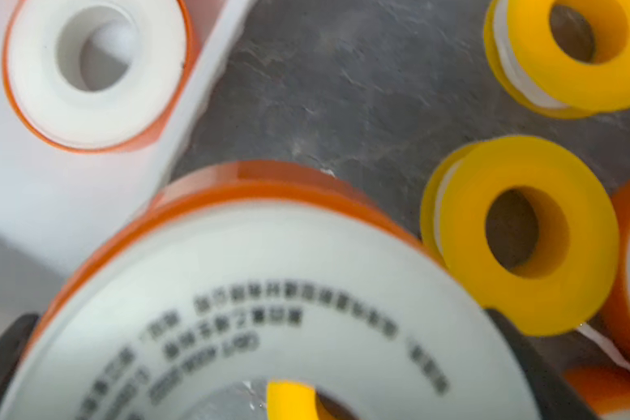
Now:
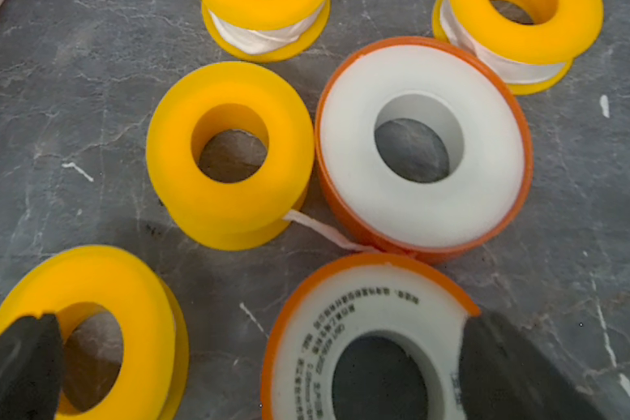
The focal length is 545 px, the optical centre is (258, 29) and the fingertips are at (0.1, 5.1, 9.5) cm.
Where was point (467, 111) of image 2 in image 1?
out of view
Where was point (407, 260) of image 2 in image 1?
out of view
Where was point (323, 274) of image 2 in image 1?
[610, 405]
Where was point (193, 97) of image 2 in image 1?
[493, 169]
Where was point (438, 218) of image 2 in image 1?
out of view
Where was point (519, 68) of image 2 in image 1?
out of view
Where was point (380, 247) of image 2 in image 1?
out of view
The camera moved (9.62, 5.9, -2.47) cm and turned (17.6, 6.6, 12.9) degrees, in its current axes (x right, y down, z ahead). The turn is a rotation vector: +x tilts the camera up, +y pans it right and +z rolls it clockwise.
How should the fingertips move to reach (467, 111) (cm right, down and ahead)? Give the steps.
Same point in image 1: out of view, so can't triangulate
Estimated depth ~ 19.3 cm
Right of the camera ~ 7.4 cm
Down from the camera ~ 2.7 cm
Offset = (right, down, depth) - fingertips = (7.4, 2.7, 19.3) - (0.1, 5.1, 9.5) = (7.3, -2.4, 9.8) cm
Is that point where the fingertips would close? no
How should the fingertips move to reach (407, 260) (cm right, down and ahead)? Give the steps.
Same point in image 1: out of view, so can't triangulate
Estimated depth ~ 16.7 cm
Right of the camera ~ 4.6 cm
Down from the camera ~ 6.6 cm
Offset = (right, down, depth) - fingertips = (4.6, 6.6, 16.7) - (0.1, 5.1, 9.5) = (4.5, 1.5, 7.2) cm
Is that point where the fingertips would close? no
